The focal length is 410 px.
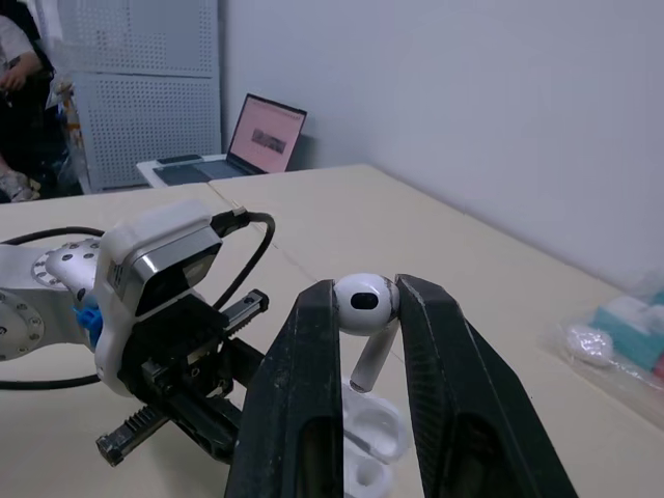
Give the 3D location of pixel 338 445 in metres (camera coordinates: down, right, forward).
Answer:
(0.029, 0.001, 0.061)

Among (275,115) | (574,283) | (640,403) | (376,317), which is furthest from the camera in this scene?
(275,115)

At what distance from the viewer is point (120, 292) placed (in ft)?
0.557

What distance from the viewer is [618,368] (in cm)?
43.0

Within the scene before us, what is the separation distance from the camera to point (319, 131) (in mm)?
1111

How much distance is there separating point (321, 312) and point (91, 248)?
0.225m

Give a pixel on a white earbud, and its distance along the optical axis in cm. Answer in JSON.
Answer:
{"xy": [364, 301], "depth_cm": 9.5}

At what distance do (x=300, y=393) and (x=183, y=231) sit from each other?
0.414 feet

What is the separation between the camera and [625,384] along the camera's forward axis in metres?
0.414

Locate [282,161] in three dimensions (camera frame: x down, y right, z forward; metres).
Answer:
(-0.249, -0.142, 1.134)

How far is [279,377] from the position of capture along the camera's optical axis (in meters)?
0.066

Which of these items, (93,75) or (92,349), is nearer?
(92,349)

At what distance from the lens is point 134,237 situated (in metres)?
0.159

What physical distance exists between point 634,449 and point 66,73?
1.567 m

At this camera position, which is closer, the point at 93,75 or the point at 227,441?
the point at 227,441

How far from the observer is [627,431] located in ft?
1.188

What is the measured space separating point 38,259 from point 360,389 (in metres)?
0.225

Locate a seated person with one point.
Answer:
(16, 73)

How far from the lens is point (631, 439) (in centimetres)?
35.5
